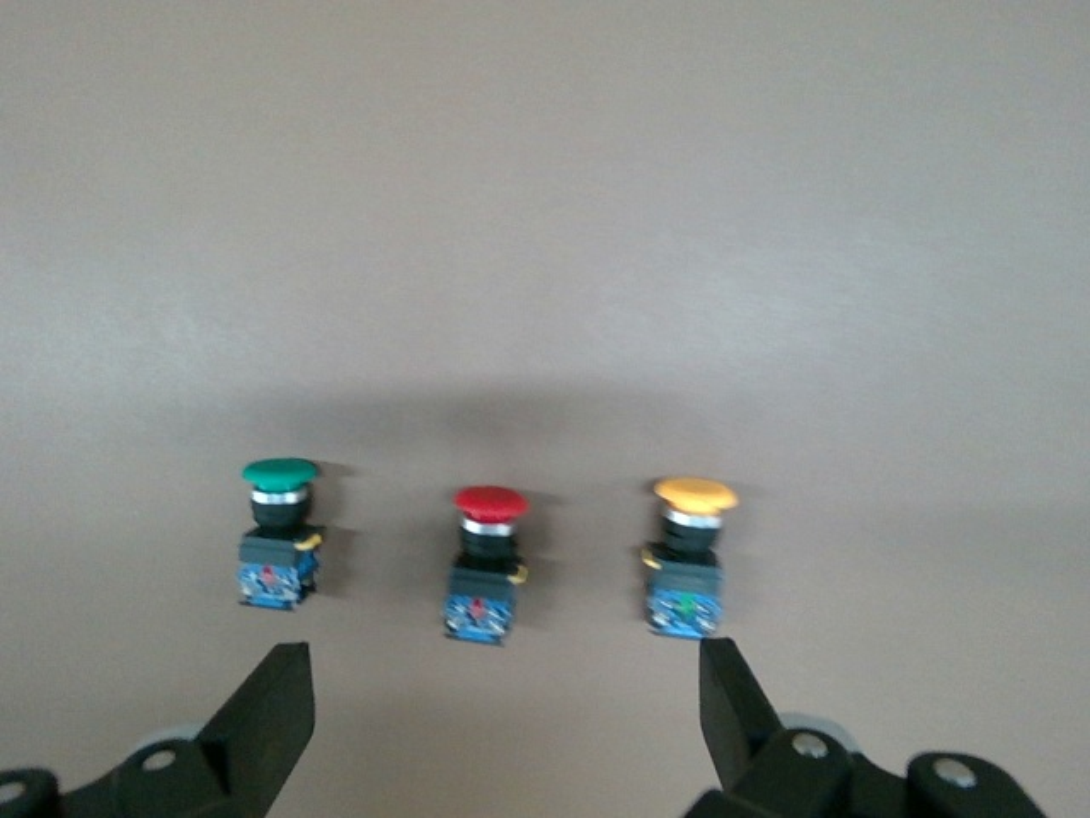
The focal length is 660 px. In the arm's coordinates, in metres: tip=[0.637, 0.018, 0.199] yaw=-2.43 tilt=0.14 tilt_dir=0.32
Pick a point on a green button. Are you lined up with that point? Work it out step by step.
Green button: pixel (280, 530)
Spot straight below the gripper: (573, 498)
Offset right in the image ≈ -0.158 m
Offset up in the image ≈ -0.015 m
Image right, in the arm's axes = (cos(yaw), sin(yaw)) = (cos(-2.43), sin(-2.43)) = (-0.757, -0.653)
Image up, in the arm's axes = (-sin(yaw), cos(yaw)) = (0.653, -0.757)
Move = offset right × image right + offset up × image up = -0.158 × (-0.757, -0.653) + (-0.015) × (0.653, -0.757) = (0.110, 0.115) m
New position = tip + move = (0.637, 0.018) + (0.110, 0.115) = (0.747, 0.133) m
Length of the move = √(0.110² + 0.115²) = 0.159 m
Lined up (within 0.02 m)? 0.159 ≥ 0.02, so no
